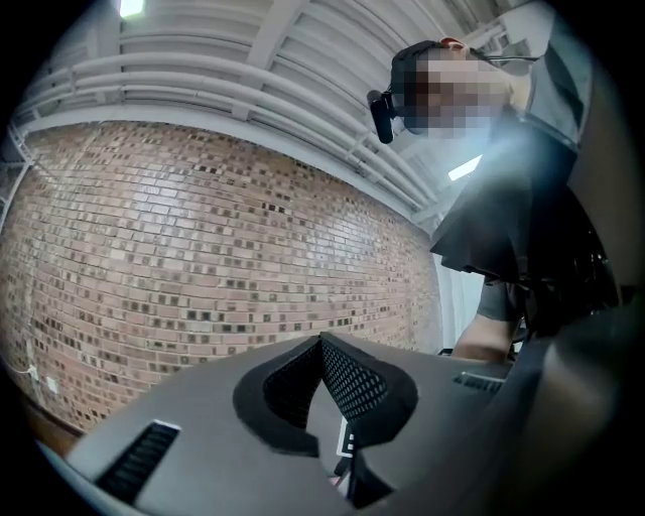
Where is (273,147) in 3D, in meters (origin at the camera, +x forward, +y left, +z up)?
(1.158, 0.432, 0.957)

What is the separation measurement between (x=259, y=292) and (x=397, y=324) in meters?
1.452

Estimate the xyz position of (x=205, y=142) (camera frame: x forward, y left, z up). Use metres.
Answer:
(0.831, 0.895, 0.861)

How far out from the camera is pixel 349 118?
3.373ft

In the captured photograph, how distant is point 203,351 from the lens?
1.932ft

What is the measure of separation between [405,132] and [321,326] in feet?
7.294

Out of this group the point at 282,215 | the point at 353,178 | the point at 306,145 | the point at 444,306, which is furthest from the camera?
the point at 444,306

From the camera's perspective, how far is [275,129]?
129.8cm

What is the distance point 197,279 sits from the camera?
0.672 meters

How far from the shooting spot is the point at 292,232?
42.16 inches

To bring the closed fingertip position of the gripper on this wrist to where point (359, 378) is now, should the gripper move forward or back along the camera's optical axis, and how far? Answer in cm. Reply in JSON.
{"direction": "back", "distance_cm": 4.7}

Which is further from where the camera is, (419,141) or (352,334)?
(419,141)

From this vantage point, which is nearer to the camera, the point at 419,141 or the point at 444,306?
the point at 419,141

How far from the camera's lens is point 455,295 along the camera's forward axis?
2.084 meters

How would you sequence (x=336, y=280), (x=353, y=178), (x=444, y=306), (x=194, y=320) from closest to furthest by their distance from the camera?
(x=194, y=320), (x=336, y=280), (x=353, y=178), (x=444, y=306)

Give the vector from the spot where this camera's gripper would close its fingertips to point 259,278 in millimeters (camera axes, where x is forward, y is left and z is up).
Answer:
(756, 382, -89)

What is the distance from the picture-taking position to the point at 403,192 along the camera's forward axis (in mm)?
1929

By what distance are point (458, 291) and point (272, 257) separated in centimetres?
292.6

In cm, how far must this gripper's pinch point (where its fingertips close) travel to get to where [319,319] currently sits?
98.5

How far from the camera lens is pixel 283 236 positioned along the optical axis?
3.364 ft

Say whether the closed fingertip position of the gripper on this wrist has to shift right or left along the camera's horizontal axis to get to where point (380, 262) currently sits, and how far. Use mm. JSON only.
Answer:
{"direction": "right", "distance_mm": 610}

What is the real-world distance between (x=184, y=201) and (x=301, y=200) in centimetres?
83.2

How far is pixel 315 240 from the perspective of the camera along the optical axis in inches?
45.90

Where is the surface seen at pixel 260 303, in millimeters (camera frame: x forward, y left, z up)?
(830, 360, -287)

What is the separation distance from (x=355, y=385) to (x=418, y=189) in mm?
2555

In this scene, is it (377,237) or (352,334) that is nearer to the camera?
(352,334)

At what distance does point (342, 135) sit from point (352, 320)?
161.9cm
